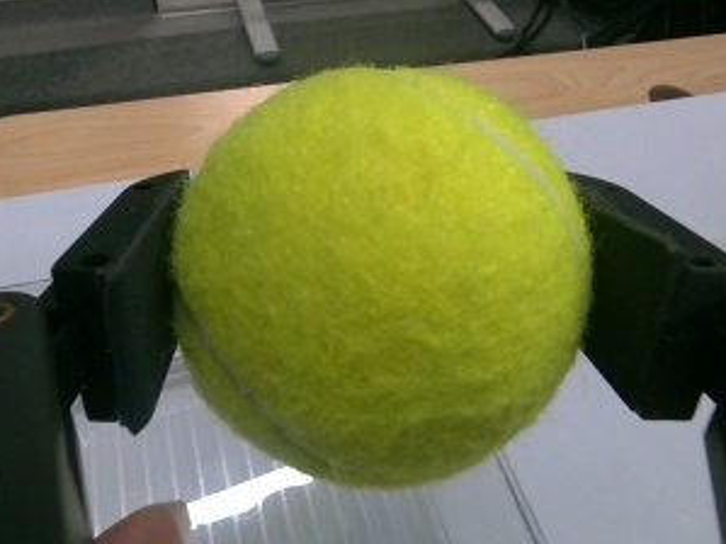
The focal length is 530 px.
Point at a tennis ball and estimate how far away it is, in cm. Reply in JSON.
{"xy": [379, 251], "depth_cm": 7.3}
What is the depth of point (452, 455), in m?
0.080
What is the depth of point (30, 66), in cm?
143.6
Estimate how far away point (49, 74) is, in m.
1.426
